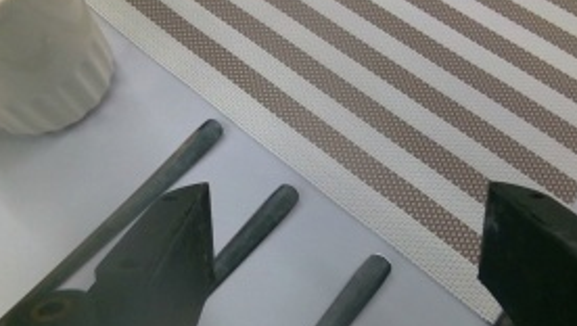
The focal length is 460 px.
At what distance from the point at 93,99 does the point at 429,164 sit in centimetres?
14.5

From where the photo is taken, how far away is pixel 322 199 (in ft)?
0.595

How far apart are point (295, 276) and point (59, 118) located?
11.7 cm

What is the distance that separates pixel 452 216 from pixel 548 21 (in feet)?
0.378

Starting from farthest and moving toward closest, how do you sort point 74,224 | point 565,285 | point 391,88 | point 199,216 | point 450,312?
point 391,88 → point 74,224 → point 450,312 → point 199,216 → point 565,285

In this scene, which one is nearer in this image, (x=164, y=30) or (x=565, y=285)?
(x=565, y=285)

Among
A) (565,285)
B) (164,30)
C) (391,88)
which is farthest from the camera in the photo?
(164,30)

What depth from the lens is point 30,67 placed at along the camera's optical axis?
0.544ft

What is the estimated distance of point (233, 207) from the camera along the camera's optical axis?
18.2 cm

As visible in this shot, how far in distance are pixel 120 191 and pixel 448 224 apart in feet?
0.433

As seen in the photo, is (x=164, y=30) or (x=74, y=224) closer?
(x=74, y=224)

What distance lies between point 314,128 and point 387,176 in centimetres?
3.7

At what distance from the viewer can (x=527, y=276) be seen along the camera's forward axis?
0.081m

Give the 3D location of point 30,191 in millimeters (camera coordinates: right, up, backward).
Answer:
(-106, -12, -190)

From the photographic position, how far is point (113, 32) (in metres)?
0.225

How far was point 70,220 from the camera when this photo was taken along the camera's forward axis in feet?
0.601

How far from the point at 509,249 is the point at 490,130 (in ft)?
0.381

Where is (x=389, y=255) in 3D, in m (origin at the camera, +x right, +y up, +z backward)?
(0.039, -0.035, -0.170)

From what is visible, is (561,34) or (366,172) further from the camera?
(561,34)

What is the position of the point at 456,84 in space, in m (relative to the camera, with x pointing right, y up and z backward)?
(0.076, 0.035, -0.202)

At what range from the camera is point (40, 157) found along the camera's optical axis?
0.644ft

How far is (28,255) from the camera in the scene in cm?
17.8

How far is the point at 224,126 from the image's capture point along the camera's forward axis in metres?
0.199
